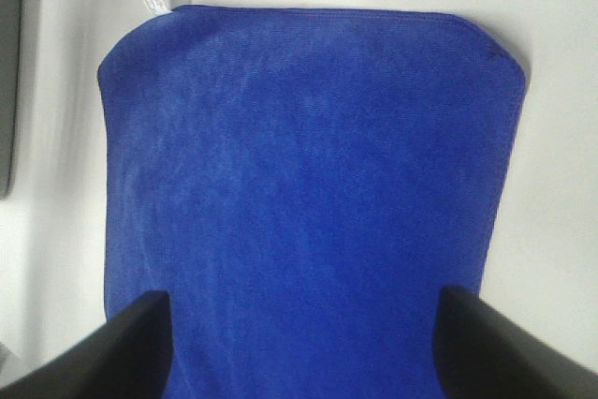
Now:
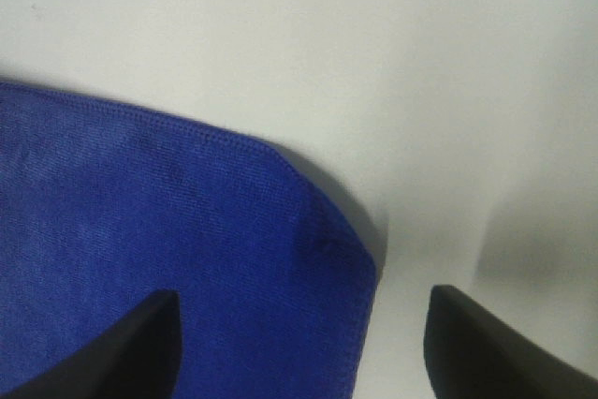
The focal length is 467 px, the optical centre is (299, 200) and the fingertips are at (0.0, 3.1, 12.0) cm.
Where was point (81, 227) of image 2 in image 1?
[306, 98]
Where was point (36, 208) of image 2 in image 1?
[274, 91]
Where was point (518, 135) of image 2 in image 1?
out of view
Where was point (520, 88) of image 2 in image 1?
out of view
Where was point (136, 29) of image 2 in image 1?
out of view
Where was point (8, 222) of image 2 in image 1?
[252, 105]
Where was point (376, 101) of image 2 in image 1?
out of view
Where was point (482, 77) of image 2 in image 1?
out of view
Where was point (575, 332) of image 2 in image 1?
out of view
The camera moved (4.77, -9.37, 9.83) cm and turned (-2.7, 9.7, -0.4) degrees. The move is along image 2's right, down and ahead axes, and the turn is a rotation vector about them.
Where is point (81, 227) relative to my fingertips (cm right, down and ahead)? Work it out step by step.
In image 1: (306, 98)
Lens distortion: small
Corrected for the turn = (306, 98) rotated by (2.7, -9.7, 0.4) degrees = (227, 73)
Shift in y = 73 - 227 = -154 px
Pixels from centre = 73 - 200 = -127 px
Depth = (focal length * move down - pixels from centre * move ahead) / shift = (467 * (-9.37) - (-127) * 9.83) / (-154) = (-4375.79 - (-1248.41)) / (-154) = -3127.38 / (-154) = 20.3 cm
Right of the camera = (x - centre x) * depth / focal length = (81 - 299) * 20.3 / 467 = -9.5 cm
Down from the camera = (y - centre y) * depth / focal length = (227 - 200) * 20.3 / 467 = 1.2 cm
From the fingertips = (right, down, depth) - fingertips = (-9.5, 1.2, 20.3) - (0.0, 3.1, 12.0) = (-9.5, -1.9, 8.3) cm
If I closed now, would that point be between the fingertips? no
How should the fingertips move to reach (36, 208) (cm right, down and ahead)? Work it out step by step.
In image 1: (274, 91)
Lens distortion: small
Corrected for the turn = (274, 91) rotated by (2.7, -9.7, 0.4) degrees = (193, 64)
Shift in x = 193 - 36 = 157 px
Pixels from centre = 193 - 299 = -106 px
Depth = (focal length * move right - pixels from centre * move ahead) / shift = (467 * 4.77 - (-106) * 9.83) / 157 = (2227.59 - (-1041.98)) / 157 = 3269.57 / 157 = 20.8 cm
Right of the camera = (x - centre x) * depth / focal length = (36 - 299) * 20.8 / 467 = -11.7 cm
Down from the camera = (y - centre y) * depth / focal length = (208 - 200) * 20.8 / 467 = 0.4 cm
From the fingertips = (right, down, depth) - fingertips = (-11.7, 0.4, 20.8) - (0.0, 3.1, 12.0) = (-11.7, -2.7, 8.8) cm
If I closed now, would that point be between the fingertips? no
